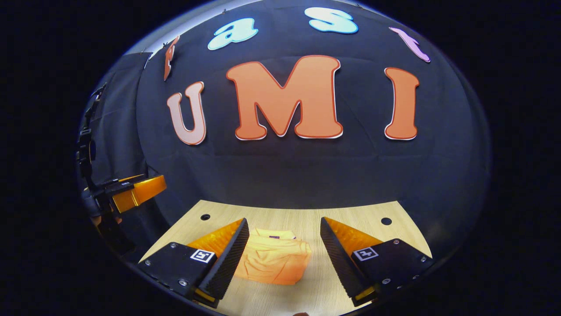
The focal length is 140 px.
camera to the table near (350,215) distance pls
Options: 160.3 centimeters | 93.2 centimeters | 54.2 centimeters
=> 54.2 centimeters
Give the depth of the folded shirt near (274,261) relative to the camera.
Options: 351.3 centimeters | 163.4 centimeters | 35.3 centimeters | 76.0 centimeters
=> 35.3 centimeters
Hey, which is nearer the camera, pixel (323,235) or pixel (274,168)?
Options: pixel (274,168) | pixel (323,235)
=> pixel (323,235)
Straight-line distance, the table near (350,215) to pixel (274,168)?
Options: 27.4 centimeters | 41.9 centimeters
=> 41.9 centimeters
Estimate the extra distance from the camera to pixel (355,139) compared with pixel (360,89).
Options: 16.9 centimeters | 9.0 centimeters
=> 9.0 centimeters
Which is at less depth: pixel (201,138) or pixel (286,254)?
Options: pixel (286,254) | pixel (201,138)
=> pixel (286,254)
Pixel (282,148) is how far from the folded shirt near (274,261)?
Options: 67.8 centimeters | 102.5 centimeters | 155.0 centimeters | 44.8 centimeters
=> 44.8 centimeters
